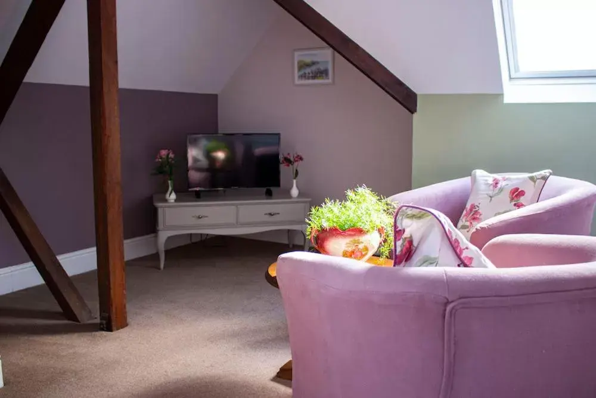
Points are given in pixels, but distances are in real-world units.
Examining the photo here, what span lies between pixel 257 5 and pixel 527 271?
4376mm

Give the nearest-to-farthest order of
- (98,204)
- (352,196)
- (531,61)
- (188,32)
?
(352,196)
(98,204)
(531,61)
(188,32)

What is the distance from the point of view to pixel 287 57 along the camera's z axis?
19.0 ft

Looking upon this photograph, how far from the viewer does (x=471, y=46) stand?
395 cm

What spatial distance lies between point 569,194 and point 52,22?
10.3 feet

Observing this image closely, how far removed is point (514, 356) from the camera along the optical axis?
169cm

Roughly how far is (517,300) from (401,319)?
0.31m

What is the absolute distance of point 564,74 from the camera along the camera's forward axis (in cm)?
418

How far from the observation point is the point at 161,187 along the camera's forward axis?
5738 mm

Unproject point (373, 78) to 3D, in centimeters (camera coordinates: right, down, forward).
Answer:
(54, -85, 442)

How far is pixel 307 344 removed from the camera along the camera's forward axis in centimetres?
205

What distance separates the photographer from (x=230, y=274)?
491cm

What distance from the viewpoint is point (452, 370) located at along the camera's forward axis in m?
1.70

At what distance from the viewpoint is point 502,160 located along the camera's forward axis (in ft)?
13.8

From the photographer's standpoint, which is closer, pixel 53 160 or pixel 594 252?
pixel 594 252

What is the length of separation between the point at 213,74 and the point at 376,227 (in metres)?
3.79

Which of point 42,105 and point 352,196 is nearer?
point 352,196

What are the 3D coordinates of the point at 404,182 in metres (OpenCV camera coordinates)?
(0.92, -0.14, 5.38)

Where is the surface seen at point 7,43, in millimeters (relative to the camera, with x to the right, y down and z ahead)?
(-1861, -997, 3998)

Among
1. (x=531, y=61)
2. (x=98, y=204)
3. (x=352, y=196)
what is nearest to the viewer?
(x=352, y=196)

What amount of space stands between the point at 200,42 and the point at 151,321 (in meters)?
2.64

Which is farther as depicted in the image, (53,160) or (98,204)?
(53,160)

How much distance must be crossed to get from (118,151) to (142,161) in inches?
74.4
